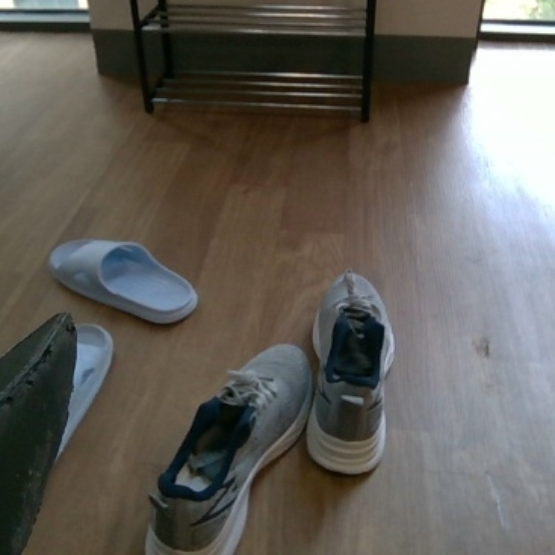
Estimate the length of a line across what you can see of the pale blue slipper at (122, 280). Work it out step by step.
True span ~ 9.2 cm
Endpoints: (113, 306), (137, 243)
Span in pixels = sqrt((137 - 113)**2 + (306 - 243)**2) = 67 px
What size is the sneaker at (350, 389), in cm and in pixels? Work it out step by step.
True span ~ 23.0 cm
Endpoints: (345, 472), (357, 276)
Span in pixels = sqrt((357 - 345)**2 + (472 - 276)**2) = 196 px
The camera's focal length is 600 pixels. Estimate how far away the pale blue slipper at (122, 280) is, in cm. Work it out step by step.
Distance from the camera = focal length * true span / span in pixels = 600 * 9.2 / 67 = 82.4 cm
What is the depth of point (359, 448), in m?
0.598
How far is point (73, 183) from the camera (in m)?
1.104
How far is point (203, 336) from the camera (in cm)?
79.0
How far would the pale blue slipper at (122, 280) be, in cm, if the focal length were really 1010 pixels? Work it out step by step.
Distance from the camera = focal length * true span / span in pixels = 1010 * 9.2 / 67 = 138.7 cm
